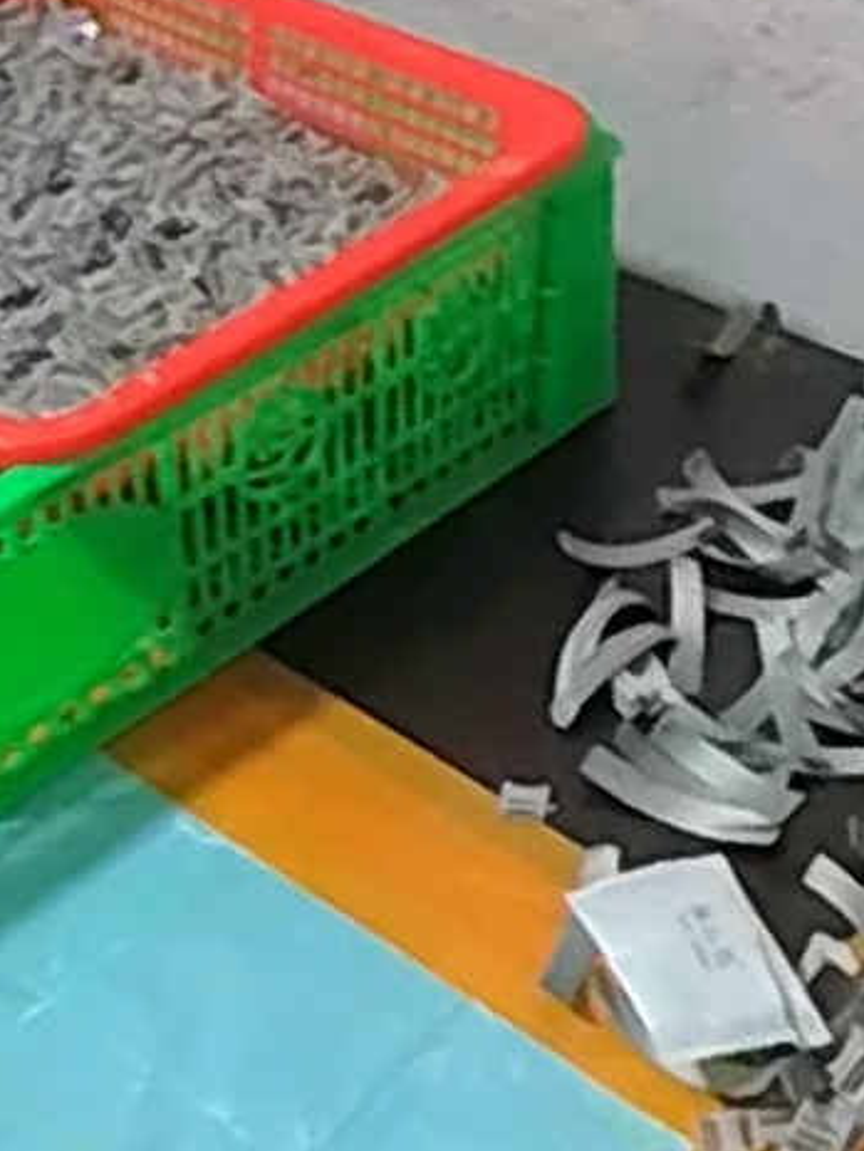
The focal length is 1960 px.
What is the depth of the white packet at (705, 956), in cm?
46.5
